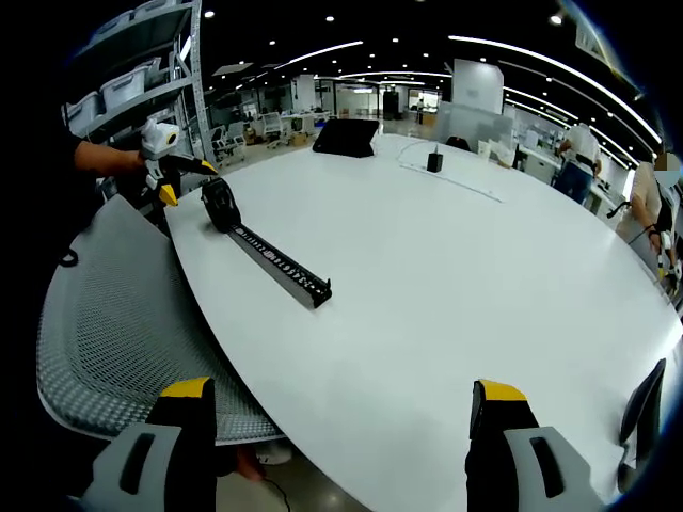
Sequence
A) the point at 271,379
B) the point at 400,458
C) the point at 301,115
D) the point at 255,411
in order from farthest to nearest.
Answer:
1. the point at 301,115
2. the point at 271,379
3. the point at 255,411
4. the point at 400,458

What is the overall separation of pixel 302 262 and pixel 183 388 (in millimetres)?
216

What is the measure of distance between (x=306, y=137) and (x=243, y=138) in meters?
1.411

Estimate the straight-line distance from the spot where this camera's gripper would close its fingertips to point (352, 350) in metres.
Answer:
0.070

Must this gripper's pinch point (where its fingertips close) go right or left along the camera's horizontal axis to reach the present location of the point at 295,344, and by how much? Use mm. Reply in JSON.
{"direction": "left", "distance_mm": 49}

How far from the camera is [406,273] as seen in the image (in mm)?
264

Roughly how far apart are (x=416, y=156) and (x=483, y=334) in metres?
0.655

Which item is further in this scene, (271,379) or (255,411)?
(271,379)

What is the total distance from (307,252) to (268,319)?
11.1 cm

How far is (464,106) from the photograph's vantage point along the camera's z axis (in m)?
0.867

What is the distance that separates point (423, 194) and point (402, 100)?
5.918 m

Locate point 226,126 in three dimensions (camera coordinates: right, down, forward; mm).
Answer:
(-2549, -3132, 3710)

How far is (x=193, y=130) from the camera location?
1038 millimetres

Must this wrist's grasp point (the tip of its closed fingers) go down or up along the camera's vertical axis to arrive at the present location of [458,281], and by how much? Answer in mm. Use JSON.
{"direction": "up", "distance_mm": 48}

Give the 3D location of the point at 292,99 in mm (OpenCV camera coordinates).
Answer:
(-1244, -4169, 4280)

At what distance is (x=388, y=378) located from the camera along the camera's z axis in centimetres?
17.3

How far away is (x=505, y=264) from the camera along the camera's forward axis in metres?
0.271

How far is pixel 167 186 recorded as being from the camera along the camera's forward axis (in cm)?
27.4

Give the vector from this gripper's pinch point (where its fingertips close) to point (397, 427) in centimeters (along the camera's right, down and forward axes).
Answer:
(3.7, 6.0, 1.5)

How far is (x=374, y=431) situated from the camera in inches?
5.48

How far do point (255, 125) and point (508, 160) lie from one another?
15.986ft

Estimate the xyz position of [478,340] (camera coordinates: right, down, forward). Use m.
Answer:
(0.136, 0.071, 0.191)

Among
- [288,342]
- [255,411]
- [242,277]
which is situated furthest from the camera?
[242,277]

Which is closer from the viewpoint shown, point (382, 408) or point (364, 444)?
point (364, 444)

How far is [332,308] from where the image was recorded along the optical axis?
0.229m

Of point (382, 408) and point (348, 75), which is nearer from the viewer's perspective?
point (382, 408)

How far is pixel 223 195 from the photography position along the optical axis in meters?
0.329
